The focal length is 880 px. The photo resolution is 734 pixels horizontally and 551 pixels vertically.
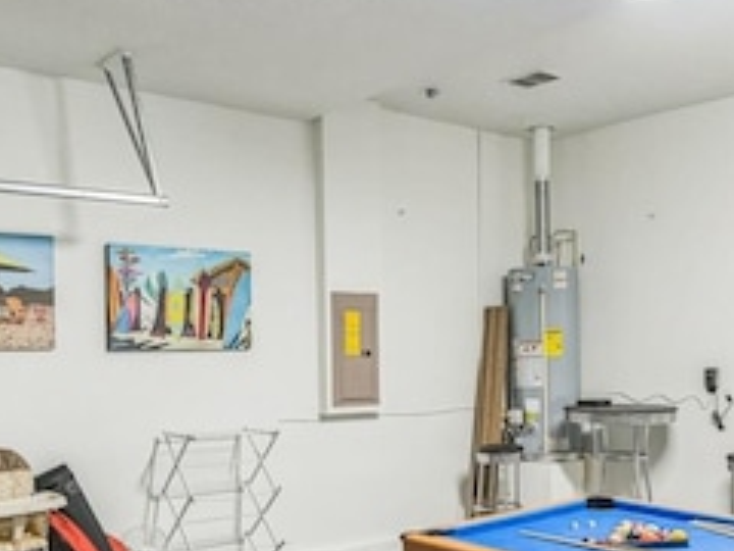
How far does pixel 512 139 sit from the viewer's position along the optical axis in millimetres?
7020

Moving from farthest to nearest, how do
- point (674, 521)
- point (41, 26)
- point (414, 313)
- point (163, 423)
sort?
point (414, 313) → point (163, 423) → point (41, 26) → point (674, 521)

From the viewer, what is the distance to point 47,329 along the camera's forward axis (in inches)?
191

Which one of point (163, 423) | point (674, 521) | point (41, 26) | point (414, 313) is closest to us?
point (674, 521)

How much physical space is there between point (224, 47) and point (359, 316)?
2115 millimetres

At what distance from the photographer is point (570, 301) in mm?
6471

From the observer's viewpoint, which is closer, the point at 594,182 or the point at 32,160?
the point at 32,160

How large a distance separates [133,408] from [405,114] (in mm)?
2827

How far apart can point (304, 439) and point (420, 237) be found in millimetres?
1716

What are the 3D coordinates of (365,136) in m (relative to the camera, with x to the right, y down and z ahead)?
(0.00, -0.93, 6.16)

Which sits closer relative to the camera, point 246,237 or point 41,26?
point 41,26

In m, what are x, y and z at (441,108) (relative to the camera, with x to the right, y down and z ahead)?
(0.53, -1.13, 6.25)

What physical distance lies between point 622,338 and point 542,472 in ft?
3.87

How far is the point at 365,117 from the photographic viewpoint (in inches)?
243

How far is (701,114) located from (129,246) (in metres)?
3.82

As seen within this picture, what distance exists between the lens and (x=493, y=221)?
6.86 meters

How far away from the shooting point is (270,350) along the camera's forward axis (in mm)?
5696

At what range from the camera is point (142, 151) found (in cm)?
495

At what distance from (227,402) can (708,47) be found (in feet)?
11.3

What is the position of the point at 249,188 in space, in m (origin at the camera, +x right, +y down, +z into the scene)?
(-0.73, -0.53, 5.72)

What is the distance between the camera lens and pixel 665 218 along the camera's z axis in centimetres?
615

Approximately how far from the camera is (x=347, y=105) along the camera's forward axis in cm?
579

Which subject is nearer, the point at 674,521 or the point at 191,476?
the point at 674,521
